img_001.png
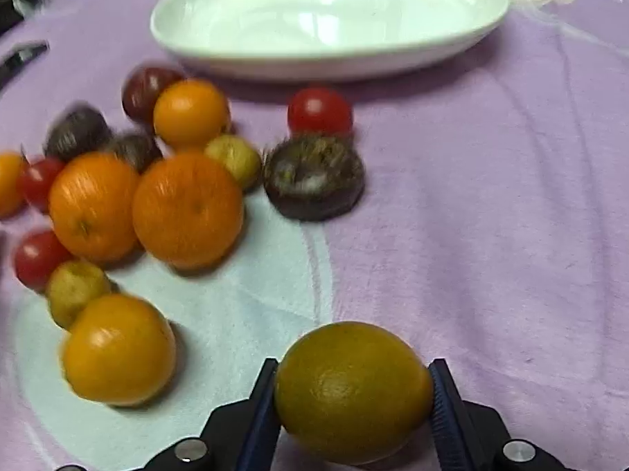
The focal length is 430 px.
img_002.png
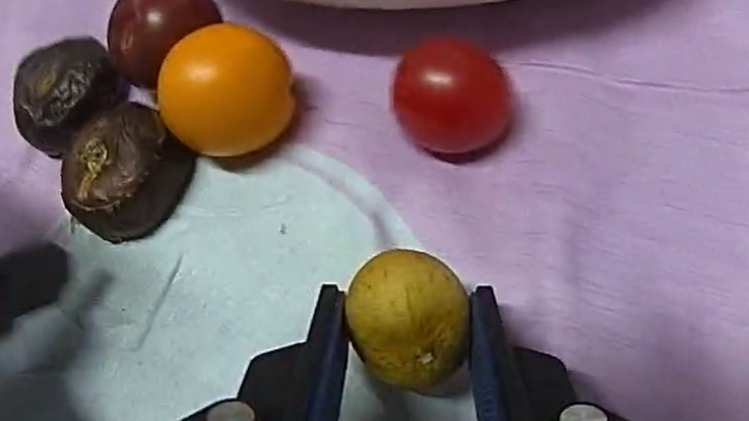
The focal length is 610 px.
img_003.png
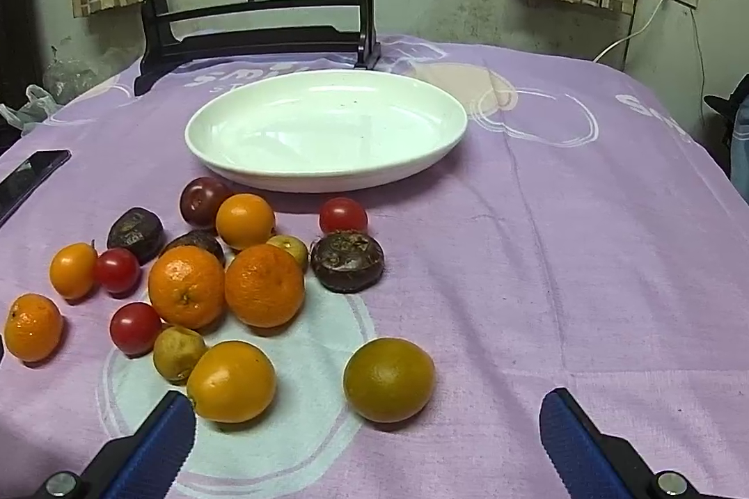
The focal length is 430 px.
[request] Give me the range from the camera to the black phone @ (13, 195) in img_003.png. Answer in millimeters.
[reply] The black phone @ (13, 195) in img_003.png sits about 336 millimetres away.
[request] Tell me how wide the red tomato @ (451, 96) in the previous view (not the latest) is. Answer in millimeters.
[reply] 31 millimetres, roughly.
